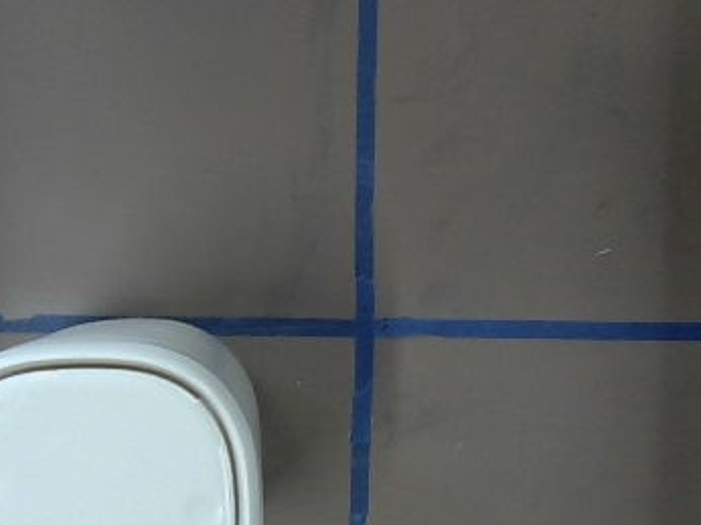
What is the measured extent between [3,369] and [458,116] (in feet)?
0.849

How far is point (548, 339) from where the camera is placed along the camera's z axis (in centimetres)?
49.8

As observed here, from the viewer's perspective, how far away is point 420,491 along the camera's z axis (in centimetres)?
49.8

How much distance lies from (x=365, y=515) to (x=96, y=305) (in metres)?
0.180

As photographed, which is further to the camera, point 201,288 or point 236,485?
point 201,288

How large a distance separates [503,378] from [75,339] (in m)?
0.229

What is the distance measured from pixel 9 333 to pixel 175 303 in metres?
0.088

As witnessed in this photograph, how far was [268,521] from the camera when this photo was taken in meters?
0.494

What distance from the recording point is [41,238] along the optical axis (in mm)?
478

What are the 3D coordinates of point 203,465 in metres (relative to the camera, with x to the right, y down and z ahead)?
(-0.056, 0.078, 0.355)

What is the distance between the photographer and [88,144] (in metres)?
0.477

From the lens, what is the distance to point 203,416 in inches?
13.96

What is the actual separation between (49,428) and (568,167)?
11.38 inches

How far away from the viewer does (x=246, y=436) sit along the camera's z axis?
0.364 m

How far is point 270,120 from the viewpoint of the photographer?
0.482m

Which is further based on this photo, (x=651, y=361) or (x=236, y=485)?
(x=651, y=361)

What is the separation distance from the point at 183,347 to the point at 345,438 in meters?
0.135

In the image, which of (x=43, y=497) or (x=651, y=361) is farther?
(x=651, y=361)

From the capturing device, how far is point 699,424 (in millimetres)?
505

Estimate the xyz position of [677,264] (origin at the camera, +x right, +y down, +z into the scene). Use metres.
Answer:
(0.169, 0.001, 0.499)

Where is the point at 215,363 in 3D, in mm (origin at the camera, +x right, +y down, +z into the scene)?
(-59, 44, 408)
